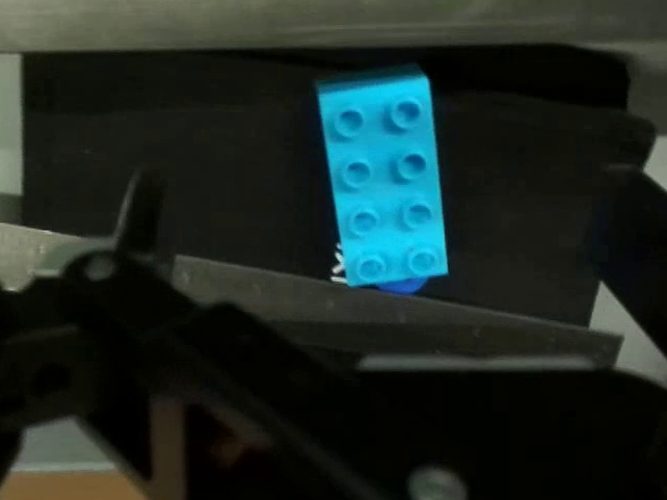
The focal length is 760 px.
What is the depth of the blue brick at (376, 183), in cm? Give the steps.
Actual span ~ 3.6 cm
Edges: (331, 190), (439, 175)
Apparent span = sqrt((439 - 331)**2 + (190 - 175)**2) = 109 px
Distance = focal length * actual span / apparent span = 760 * 3.6 / 109 = 25.1 cm
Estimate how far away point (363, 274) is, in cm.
25.9
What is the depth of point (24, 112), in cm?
26.9
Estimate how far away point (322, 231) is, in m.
0.272
